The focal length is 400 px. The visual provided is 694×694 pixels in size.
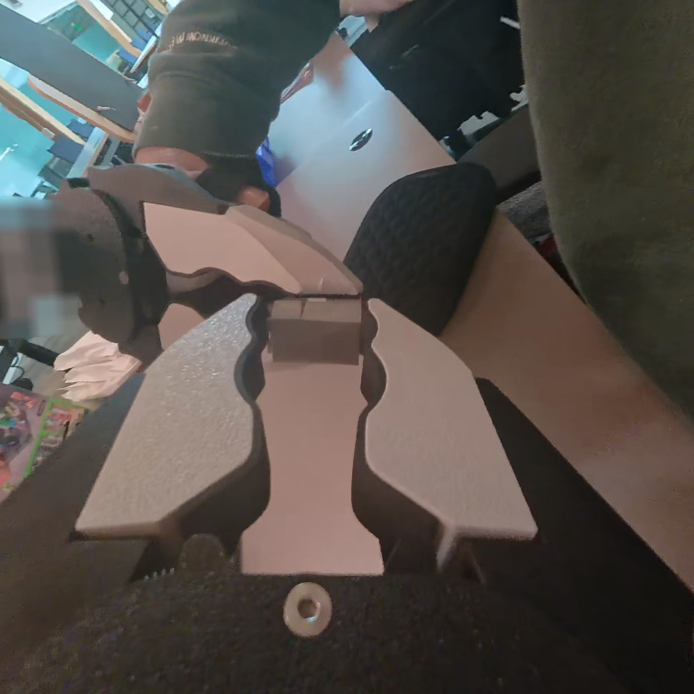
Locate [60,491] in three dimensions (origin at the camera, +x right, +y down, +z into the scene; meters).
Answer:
(-0.047, 0.023, 0.063)

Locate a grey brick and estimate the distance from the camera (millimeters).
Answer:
[313, 337], 128 millimeters

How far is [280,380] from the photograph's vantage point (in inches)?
15.31

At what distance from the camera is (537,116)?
0.197 metres

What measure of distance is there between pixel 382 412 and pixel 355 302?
56mm

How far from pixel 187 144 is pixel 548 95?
19.6 centimetres

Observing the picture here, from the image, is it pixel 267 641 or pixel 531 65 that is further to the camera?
pixel 531 65

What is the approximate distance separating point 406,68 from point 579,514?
965 millimetres

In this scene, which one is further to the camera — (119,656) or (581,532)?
(581,532)

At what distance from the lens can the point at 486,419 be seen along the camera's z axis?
0.085m

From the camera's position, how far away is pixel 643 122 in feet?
0.510

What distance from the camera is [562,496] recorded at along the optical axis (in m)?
0.072

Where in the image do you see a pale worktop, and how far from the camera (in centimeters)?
(615,449), 21.2 centimeters

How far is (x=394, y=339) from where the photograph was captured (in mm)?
107

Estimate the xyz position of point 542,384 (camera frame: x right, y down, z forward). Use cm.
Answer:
(11.2, 2.0, 24.6)

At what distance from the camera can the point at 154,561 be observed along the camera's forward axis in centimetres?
6.0

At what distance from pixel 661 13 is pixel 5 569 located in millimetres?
219

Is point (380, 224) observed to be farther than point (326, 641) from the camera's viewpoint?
Yes

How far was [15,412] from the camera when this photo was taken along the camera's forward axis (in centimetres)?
56.9
